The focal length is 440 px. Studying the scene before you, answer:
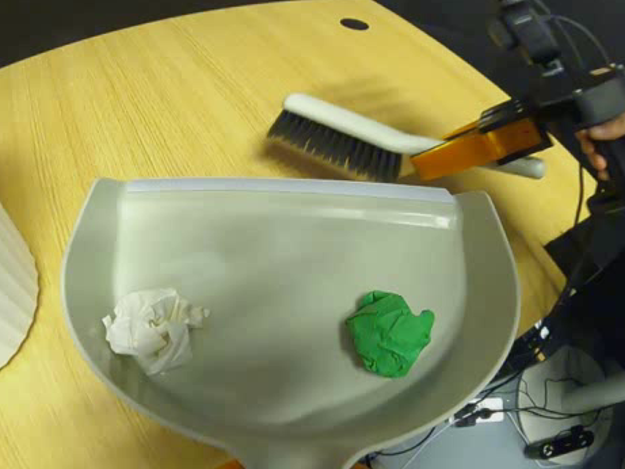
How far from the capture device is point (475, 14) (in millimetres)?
610

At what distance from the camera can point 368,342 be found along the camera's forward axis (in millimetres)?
159

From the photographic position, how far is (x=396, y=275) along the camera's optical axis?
177 mm

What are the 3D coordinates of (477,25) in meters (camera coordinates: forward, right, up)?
(0.631, 0.285, 0.419)

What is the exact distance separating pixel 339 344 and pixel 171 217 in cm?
9.3

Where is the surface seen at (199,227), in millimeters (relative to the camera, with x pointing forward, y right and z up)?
(179, -47, 4)

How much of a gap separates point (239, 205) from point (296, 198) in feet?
0.080

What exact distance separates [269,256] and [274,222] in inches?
0.67

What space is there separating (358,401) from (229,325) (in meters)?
0.060

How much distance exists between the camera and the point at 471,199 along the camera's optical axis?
0.607 ft

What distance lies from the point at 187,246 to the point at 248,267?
2.8 centimetres

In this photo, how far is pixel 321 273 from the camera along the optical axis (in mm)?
176

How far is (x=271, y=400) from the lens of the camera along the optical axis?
0.145 metres

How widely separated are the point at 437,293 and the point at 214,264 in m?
0.093

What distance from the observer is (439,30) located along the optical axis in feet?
2.151

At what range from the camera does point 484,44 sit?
668 mm

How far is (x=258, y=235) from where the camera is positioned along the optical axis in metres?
0.180

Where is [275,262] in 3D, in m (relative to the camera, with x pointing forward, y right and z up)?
(0.176, -0.015, -0.013)
